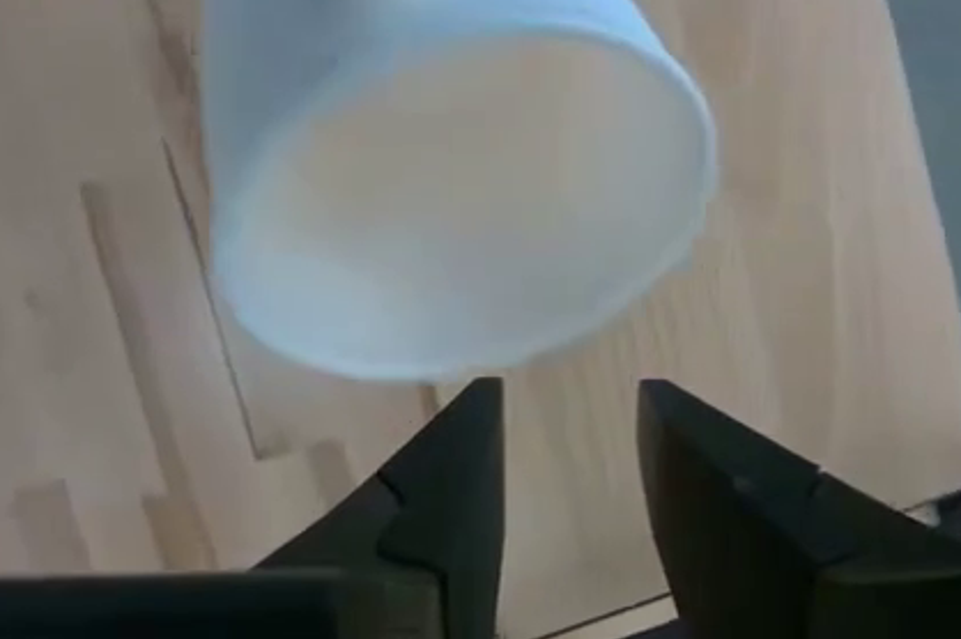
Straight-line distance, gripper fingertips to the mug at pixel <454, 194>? 2.4 inches
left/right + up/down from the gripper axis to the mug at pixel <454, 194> left 0.9 inches and up 0.8 inches
